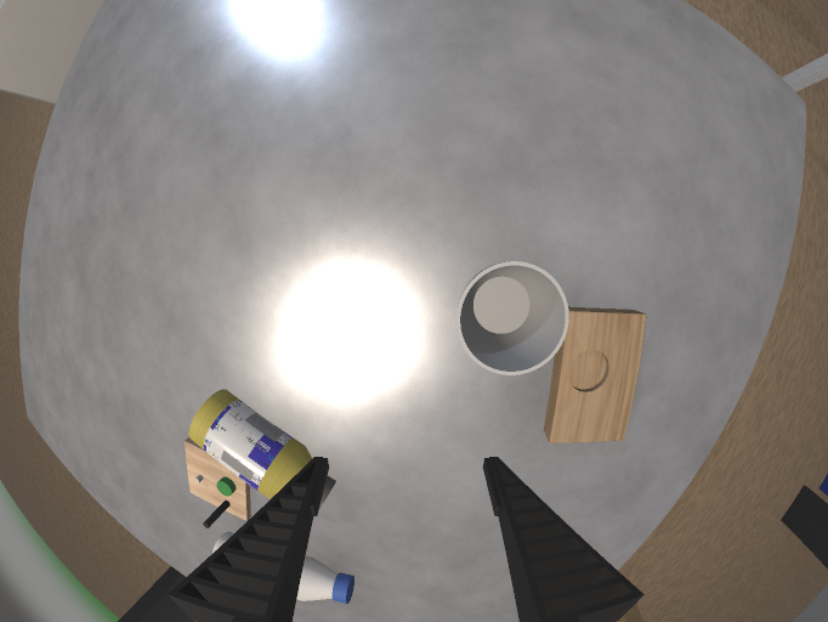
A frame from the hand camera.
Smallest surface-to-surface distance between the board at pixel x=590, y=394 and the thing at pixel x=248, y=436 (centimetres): 15.3
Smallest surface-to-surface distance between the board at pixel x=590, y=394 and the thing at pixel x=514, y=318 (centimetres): 1.4
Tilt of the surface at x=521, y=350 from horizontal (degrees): 81
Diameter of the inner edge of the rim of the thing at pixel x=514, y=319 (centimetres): 5.3
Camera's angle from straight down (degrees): 11
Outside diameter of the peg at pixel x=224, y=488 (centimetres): 1.7
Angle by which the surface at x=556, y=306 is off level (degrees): 86
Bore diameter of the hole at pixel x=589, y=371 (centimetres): 2.8
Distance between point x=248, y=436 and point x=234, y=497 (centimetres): 11.4
